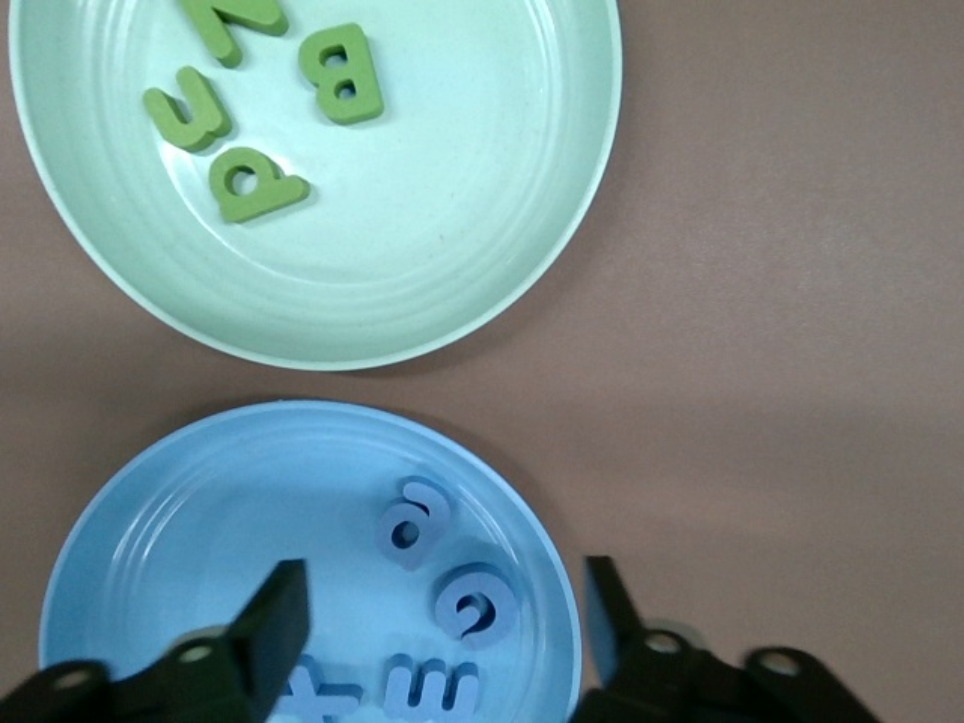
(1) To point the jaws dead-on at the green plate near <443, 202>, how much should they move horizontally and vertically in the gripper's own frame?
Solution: left 0.004 metres, up 0.114 metres
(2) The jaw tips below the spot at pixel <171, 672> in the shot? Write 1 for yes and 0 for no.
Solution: 0
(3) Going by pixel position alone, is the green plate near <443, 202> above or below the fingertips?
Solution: above
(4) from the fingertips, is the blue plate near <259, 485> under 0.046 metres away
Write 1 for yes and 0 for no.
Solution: 0
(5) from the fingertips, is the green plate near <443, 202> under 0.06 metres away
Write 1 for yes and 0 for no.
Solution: 0
